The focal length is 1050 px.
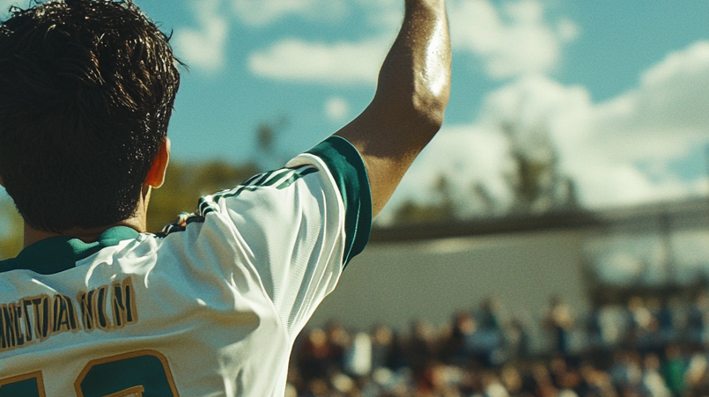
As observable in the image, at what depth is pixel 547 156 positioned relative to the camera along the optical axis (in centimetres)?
6136

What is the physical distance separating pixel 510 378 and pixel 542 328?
15.1 ft

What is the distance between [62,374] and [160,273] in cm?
19

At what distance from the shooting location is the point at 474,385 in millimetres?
19494

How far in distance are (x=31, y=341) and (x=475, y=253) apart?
31.7 meters

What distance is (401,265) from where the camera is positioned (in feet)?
105

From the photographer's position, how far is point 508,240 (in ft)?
111

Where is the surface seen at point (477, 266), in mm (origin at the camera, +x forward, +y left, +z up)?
(32748, -3794, -2082)

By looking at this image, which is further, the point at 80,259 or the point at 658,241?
the point at 658,241

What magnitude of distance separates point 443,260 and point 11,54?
31.1m

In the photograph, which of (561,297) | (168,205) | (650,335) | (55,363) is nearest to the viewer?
(55,363)

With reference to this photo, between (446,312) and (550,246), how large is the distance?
173 inches

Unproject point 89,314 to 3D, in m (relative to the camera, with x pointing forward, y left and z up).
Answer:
(1.47, 0.37, -0.16)

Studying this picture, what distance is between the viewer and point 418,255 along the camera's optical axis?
3245 cm

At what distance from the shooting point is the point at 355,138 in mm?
1639

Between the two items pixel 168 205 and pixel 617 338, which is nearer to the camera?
pixel 617 338

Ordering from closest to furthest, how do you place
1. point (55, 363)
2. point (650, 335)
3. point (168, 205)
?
point (55, 363) < point (650, 335) < point (168, 205)

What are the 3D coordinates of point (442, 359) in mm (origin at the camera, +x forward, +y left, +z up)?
(21206, -1748, -3203)

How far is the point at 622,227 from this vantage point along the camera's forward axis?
35511 mm

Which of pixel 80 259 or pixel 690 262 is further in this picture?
pixel 690 262

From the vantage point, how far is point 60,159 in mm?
1527

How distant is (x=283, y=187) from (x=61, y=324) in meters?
0.37

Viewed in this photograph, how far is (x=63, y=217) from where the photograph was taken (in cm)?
156
